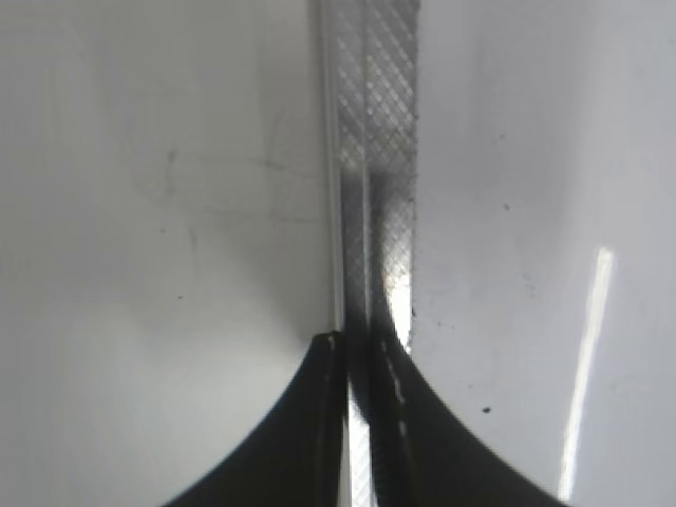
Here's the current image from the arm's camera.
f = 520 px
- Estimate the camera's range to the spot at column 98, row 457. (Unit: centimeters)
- about 12.1 cm
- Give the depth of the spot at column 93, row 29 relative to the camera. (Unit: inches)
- about 3.6 in
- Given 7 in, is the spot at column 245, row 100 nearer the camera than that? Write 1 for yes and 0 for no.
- 1
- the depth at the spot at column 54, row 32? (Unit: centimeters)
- about 9.1 cm
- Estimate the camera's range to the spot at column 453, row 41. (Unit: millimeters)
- about 98 mm
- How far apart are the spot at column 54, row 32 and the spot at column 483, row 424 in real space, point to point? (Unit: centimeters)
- about 12.7 cm
